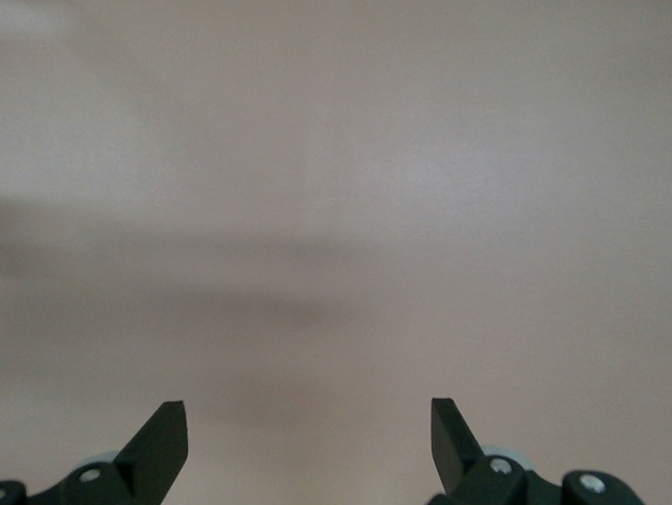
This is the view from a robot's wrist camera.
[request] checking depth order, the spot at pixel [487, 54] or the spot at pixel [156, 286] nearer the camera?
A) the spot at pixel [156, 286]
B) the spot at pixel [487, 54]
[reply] B
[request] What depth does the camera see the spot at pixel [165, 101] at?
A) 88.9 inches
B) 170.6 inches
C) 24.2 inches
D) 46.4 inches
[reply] C
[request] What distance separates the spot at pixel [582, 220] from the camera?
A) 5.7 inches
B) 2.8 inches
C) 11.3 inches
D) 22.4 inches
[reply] D
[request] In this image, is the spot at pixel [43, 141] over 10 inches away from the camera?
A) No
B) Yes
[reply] B
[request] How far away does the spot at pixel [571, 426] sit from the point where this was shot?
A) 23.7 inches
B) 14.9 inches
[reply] A
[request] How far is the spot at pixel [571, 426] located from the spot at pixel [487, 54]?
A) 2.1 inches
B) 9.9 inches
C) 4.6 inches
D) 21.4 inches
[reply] D
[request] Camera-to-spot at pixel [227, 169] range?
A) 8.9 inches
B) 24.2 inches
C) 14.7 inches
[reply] B
